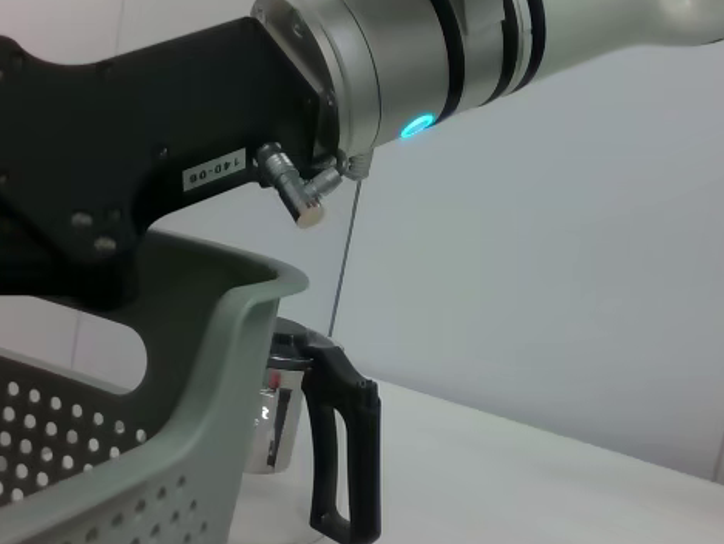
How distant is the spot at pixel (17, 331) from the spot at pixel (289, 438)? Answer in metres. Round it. 0.19 metres
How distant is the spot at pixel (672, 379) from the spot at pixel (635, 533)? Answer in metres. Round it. 0.23 metres
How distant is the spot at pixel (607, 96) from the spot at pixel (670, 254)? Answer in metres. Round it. 0.15 metres
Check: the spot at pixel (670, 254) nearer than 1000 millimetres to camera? Yes
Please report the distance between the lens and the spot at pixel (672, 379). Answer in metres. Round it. 0.85 metres
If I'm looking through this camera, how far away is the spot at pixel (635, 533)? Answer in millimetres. 661 millimetres
